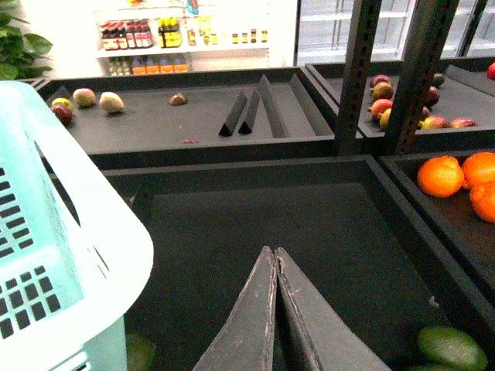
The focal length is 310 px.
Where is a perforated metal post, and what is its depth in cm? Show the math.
Pixel: (356, 69)
Edge pixels: (344, 74), (366, 78)
Apparent size = sqrt((366 - 344)^2 + (78 - 74)^2) = 22 px
Physical size ≈ 5.1 cm
Depth = focal length * physical size / apparent size = 310 * 5.1 / 22 = 71.9 cm
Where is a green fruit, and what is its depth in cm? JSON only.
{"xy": [452, 346], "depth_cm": 41.9}
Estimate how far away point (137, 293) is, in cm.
12.5
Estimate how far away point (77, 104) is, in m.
1.330
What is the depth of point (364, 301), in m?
0.535
